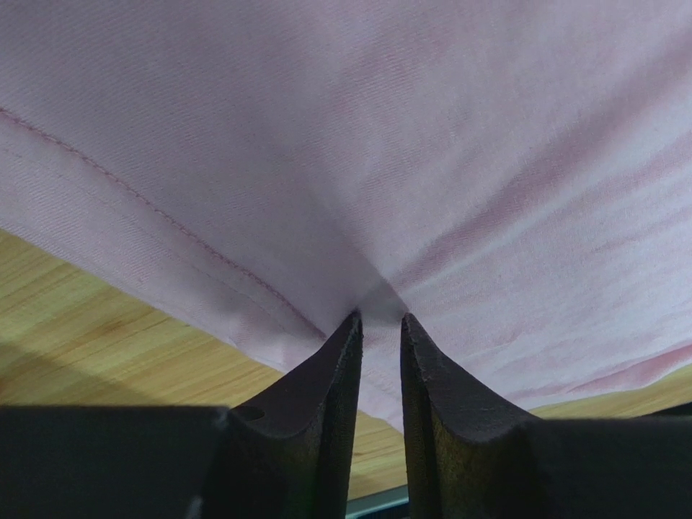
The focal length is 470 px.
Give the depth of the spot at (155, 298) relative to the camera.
Depth: 0.130 metres.
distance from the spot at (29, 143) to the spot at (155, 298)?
0.049 metres or so.
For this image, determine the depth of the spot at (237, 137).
It's roughly 0.098 metres from the lens.
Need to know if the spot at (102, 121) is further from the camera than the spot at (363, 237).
Nope
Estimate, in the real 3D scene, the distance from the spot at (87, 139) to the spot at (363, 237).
About 0.065 metres, straight-line.
